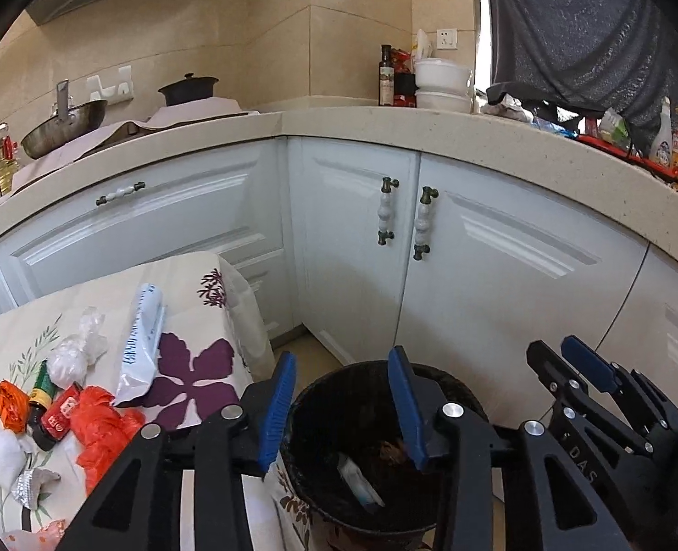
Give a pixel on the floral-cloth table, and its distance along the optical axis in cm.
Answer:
(191, 370), 18.5 cm

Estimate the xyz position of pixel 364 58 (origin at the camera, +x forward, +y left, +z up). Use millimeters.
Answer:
(700, -79, 695)

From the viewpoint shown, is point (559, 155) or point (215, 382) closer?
point (215, 382)

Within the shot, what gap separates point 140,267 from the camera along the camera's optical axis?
0.323 meters

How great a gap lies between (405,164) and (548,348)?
34.7 centimetres

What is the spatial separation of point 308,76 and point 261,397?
32.42 inches

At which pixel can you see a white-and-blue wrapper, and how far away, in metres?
(360, 482), 0.339 metres

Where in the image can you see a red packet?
(62,416)

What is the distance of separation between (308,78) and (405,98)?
0.307 meters

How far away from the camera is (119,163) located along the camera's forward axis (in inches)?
15.80

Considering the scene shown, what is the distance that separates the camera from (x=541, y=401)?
0.317 metres

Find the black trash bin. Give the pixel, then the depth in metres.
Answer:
(324, 420), 0.394 metres

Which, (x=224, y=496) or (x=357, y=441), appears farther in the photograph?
(x=357, y=441)

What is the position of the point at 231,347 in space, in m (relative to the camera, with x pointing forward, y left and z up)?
(0.218, 0.090, -0.060)

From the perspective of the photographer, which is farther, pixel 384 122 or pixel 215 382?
pixel 384 122

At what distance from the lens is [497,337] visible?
36.8 centimetres

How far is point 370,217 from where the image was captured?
50.9cm

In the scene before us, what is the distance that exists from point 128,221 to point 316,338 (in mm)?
671

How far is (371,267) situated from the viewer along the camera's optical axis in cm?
55.9

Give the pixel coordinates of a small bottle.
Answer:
[39, 391]

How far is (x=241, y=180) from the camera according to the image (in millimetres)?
620

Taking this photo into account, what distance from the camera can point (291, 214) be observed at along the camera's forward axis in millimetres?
750

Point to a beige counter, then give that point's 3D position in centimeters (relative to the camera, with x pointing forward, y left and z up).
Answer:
(475,136), at (27.2, -15.8, 16.4)
